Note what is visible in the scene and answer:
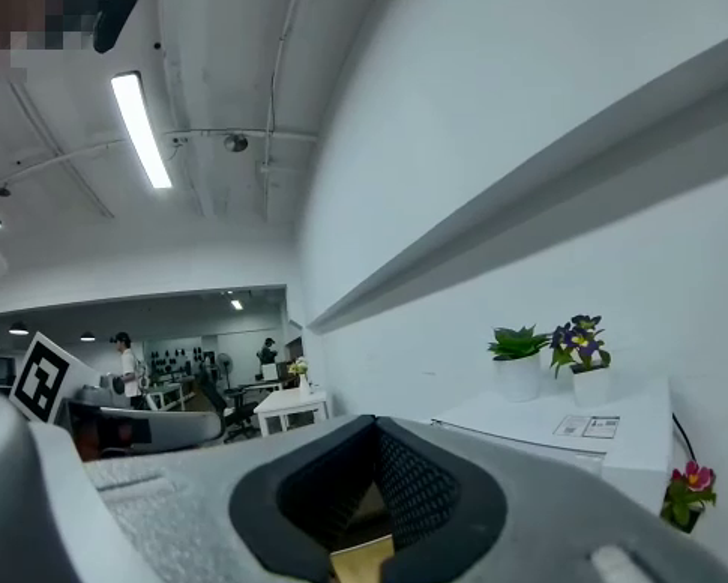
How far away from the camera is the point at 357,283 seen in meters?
1.267

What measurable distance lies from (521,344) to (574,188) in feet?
1.360

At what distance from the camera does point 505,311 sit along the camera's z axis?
62.3 centimetres

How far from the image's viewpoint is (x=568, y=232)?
0.436 meters

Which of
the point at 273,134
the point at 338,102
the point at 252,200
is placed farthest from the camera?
the point at 252,200

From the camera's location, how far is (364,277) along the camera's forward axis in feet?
3.903

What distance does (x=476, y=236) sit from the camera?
706 millimetres

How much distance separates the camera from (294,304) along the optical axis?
3.335 meters

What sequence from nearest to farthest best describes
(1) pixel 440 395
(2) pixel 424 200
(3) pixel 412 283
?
(2) pixel 424 200 → (1) pixel 440 395 → (3) pixel 412 283

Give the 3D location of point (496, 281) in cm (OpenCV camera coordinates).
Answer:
(41.5, -3.5, 64.9)

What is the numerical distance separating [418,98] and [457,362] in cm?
100.8

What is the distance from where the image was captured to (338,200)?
1524 millimetres

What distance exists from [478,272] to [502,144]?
40.4 cm

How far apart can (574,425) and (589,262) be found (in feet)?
1.263

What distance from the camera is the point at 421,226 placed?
29.06 inches

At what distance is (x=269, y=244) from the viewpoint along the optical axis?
11.273 feet

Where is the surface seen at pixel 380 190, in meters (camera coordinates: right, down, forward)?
(0.070, -0.458, 0.983)

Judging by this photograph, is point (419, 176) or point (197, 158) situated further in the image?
point (197, 158)

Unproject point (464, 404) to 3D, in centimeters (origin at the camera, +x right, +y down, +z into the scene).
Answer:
(24.7, 27.9, 48.8)

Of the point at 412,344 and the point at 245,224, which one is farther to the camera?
the point at 245,224

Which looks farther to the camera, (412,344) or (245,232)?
(245,232)

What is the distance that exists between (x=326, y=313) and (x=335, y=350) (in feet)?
1.593

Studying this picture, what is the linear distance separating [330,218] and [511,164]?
1417mm
